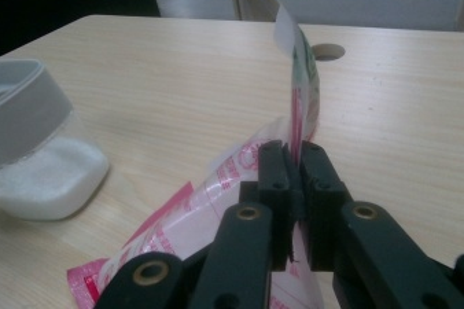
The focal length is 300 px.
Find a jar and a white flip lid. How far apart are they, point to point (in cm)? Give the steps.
Jar: pixel (39, 165), depth ≈ 20.5 cm
White flip lid: pixel (21, 106), depth ≈ 18.3 cm
Offset across the image ≈ 3.9 cm
Depth offset = 20.5 - 18.3 = 2.2 cm
Straight-line distance = √(offset across the image² + depth offset²) = √(3.9² + 2.2²) = 4.5 cm
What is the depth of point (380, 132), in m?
0.264
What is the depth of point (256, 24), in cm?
47.8
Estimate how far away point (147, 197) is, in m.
0.244
